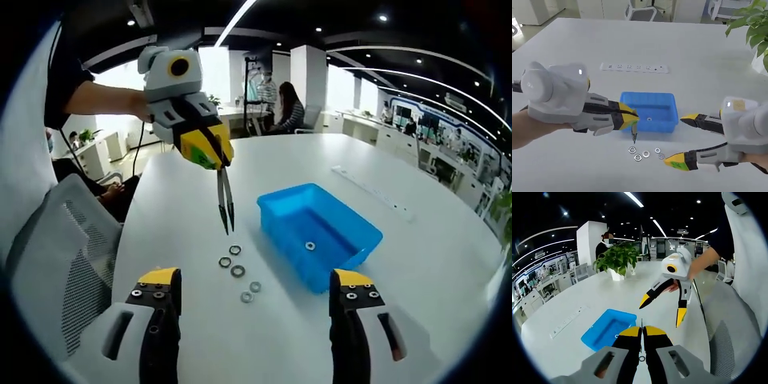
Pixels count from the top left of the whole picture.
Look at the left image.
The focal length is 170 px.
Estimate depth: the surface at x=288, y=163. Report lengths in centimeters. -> 51.6 centimeters
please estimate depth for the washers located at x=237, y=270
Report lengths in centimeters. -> 20.7 centimeters
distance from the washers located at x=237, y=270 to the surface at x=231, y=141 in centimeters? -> 64.9 centimeters
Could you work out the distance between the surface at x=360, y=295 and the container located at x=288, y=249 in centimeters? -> 12.4 centimeters
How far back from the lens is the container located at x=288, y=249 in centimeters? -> 21.0 centimeters
